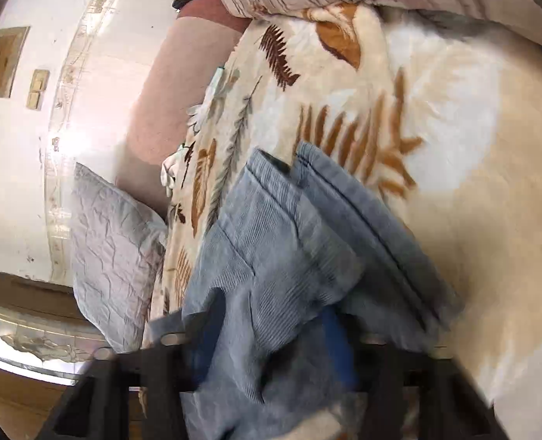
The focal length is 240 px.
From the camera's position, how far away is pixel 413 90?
98 mm

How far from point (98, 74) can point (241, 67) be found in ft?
2.152

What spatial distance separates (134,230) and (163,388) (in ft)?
1.832

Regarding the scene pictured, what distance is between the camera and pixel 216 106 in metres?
0.450

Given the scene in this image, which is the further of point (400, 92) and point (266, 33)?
point (266, 33)

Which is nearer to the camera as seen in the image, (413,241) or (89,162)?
(413,241)

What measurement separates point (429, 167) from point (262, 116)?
0.219m

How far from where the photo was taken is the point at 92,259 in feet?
1.828

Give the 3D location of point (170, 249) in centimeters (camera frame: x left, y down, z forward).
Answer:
(22.2, 6.4, 49.4)

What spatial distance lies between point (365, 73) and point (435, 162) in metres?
0.088

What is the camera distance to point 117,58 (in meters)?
0.585

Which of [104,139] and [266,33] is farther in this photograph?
[104,139]

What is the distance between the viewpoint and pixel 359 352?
0.066 metres

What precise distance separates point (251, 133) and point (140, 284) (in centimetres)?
50.2

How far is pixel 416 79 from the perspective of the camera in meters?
0.095

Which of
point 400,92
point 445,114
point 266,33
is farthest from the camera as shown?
point 266,33

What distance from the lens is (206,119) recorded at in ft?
1.567

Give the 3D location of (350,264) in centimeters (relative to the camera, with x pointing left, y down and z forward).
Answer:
(-3.4, 1.9, 9.7)

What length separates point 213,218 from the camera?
1.074 ft

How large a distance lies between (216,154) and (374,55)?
11.68 inches

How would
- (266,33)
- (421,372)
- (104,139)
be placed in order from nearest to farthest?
(421,372) < (266,33) < (104,139)

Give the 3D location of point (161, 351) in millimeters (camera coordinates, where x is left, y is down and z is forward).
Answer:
(36, 42, 64)

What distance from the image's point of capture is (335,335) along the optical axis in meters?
0.079
